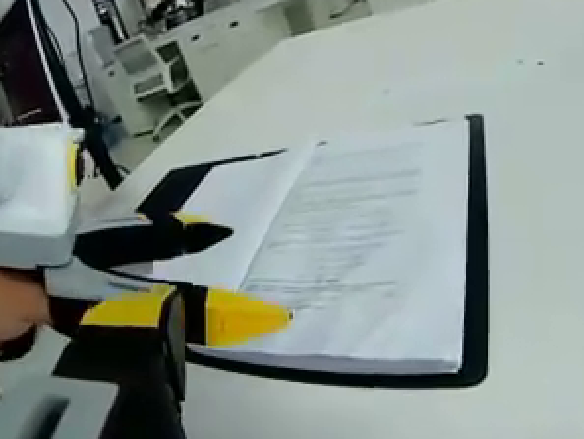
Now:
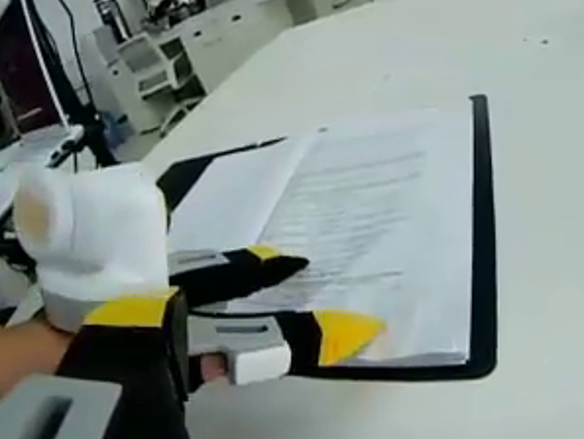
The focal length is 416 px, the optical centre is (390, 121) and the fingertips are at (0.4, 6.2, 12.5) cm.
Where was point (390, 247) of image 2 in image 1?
[384, 258]
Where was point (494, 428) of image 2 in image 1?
[488, 435]
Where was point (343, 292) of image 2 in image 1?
[338, 299]
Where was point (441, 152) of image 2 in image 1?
[437, 169]
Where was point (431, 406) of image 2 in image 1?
[426, 412]
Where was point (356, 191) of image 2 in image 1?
[353, 203]
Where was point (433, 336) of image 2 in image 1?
[427, 345]
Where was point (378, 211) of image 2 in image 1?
[374, 224]
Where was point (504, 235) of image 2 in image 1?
[497, 248]
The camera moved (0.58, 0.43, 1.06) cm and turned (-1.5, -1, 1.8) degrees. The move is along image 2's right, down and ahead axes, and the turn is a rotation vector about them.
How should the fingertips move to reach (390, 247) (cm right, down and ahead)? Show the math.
Match in image 1: (384, 258)
Lens distortion: small
With the camera's turn undone = (384, 258) rotated by (1.5, 1, -1.8) degrees = (395, 246)
Disparity in x = 395 - 390 = 5 px, too small to triangulate
Depth ≈ 28.9 cm
Right of the camera ≈ 0.0 cm
Down from the camera ≈ 9.0 cm
Offset = (right, down, depth) - fingertips = (0.0, 9.0, 28.9) - (0.4, 6.2, 12.5) = (-0.4, 2.8, 16.4) cm
If I closed now, would that point be between the fingertips? no
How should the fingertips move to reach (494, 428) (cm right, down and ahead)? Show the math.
Match in image 1: (488, 435)
Lens distortion: too large to triangulate
Depth ≈ 16.1 cm
Right of the camera ≈ 5.2 cm
Down from the camera ≈ 15.2 cm
Offset = (right, down, depth) - fingertips = (5.2, 15.2, 16.1) - (0.4, 6.2, 12.5) = (4.8, 9.0, 3.6) cm
If I closed now, would that point be between the fingertips? no
